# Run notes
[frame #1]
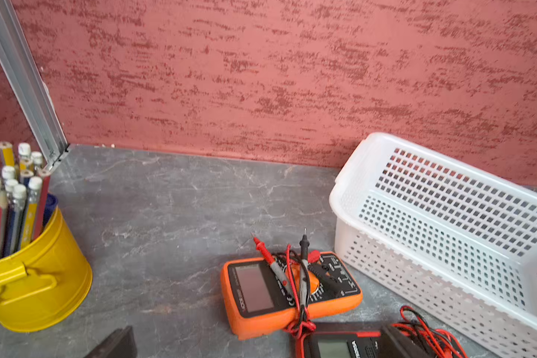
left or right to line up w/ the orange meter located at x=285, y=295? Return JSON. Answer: {"answer": "right"}
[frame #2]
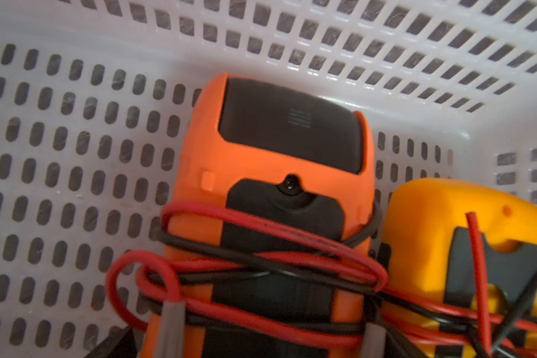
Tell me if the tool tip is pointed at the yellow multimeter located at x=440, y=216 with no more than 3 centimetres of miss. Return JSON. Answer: {"answer": false}
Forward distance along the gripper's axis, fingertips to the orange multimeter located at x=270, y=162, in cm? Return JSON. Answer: {"answer_cm": 1.8}
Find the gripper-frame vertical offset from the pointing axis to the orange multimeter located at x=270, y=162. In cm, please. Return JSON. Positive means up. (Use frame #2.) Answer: {"up_cm": 6.0}
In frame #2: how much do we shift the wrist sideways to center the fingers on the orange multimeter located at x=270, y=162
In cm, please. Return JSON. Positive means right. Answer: {"right_cm": 0.6}
